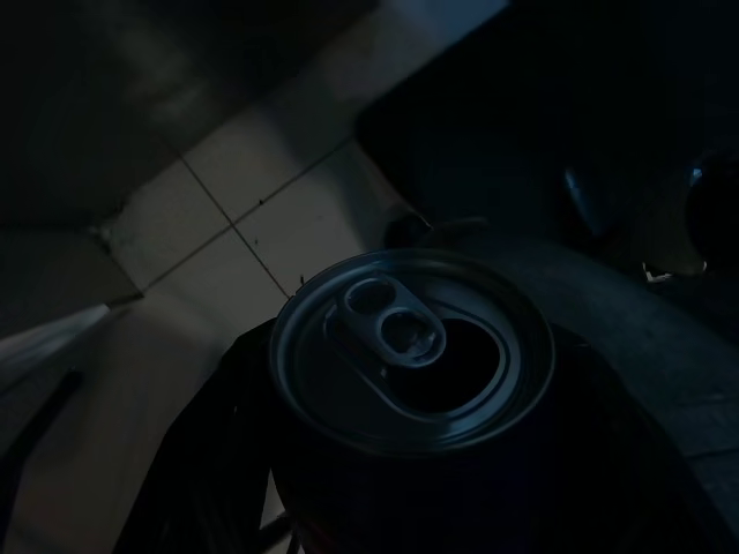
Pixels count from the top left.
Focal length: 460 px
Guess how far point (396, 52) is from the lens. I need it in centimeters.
51.0
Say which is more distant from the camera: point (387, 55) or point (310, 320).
point (387, 55)
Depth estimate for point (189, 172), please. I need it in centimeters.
55.7
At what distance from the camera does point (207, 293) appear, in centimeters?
58.4
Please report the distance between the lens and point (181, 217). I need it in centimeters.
56.9
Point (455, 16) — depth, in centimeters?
50.2
